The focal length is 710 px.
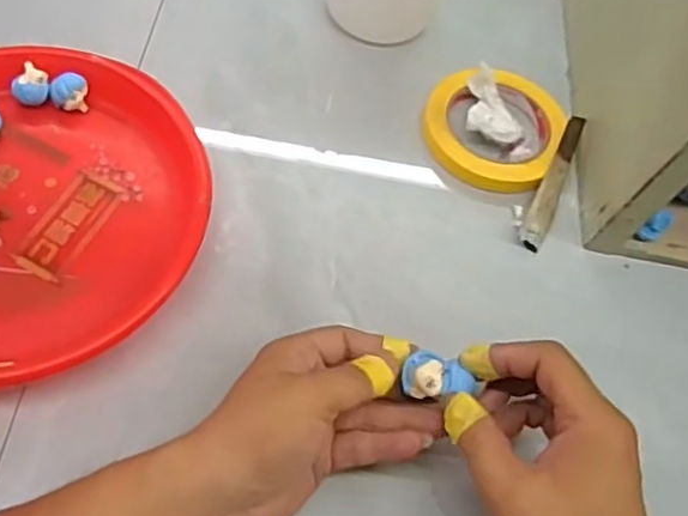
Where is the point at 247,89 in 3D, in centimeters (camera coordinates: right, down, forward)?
(-7.8, -13.6, 55.4)

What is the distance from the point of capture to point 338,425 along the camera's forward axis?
1.377 feet

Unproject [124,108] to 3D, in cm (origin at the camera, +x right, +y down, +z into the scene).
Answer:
(-16.5, -11.2, 50.7)

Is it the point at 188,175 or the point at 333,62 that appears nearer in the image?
the point at 188,175

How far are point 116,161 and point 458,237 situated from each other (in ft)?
0.829

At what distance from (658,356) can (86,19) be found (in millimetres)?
501

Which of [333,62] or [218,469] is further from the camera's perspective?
[333,62]

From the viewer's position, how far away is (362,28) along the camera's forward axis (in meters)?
0.584

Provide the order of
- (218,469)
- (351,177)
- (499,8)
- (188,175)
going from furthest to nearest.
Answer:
(499,8) > (351,177) > (188,175) > (218,469)

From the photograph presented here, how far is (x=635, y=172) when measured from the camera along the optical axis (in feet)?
1.571

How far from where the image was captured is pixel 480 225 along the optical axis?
0.527 meters

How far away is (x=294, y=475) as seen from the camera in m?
0.375

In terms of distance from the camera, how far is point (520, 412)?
0.438 meters

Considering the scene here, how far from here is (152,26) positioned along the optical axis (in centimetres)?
57.2

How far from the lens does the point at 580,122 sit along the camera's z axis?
560mm

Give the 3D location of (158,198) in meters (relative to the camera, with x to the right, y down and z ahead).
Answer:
(-0.132, -0.042, 0.490)

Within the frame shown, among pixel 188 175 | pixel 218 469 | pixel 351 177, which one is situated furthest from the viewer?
pixel 351 177

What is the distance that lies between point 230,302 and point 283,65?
21.4 cm

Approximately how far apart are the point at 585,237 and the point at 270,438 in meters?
0.291

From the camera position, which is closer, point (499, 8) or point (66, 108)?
point (66, 108)

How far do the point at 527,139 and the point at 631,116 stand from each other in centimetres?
8.1

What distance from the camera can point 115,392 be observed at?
43.2 centimetres

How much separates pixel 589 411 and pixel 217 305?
223 mm
